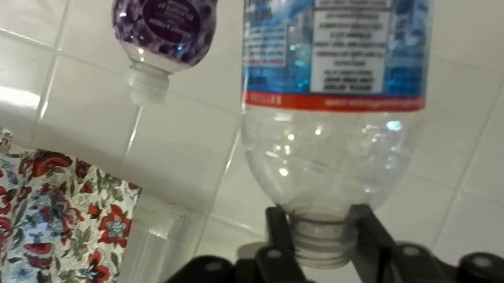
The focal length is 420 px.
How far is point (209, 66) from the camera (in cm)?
42.9
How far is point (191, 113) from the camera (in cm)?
43.7
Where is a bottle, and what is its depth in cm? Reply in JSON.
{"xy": [335, 24], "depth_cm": 11.1}
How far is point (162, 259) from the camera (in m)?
0.438
